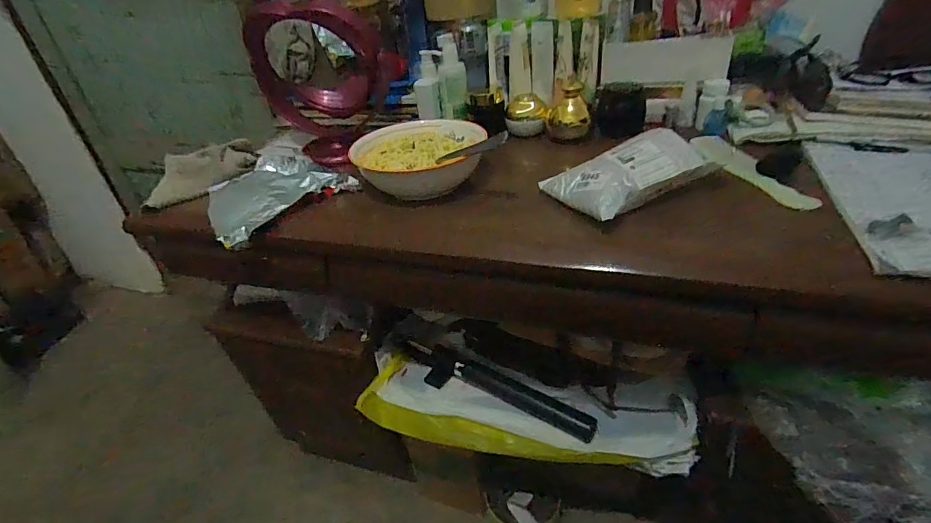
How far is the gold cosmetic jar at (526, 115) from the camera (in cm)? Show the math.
Edges: (526, 92), (526, 137)
Actual size ≈ 7.2 cm
Size in pixels = 137 − 92 = 45 px
Focal length ≈ 450 px
Depth = focal length × actual size ÷ size in pixels = 450 × 7.2 ÷ 45 = 72.0 cm
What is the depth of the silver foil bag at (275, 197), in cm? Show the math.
Edges: (219, 242), (352, 175)
Actual size ≈ 21.2 cm
Size in pixels = √((352 − 219)² + (242 − 175)²) = 149 px
Depth = focal length × actual size ÷ size in pixels = 450 × 21.2 ÷ 149 = 64.0 cm
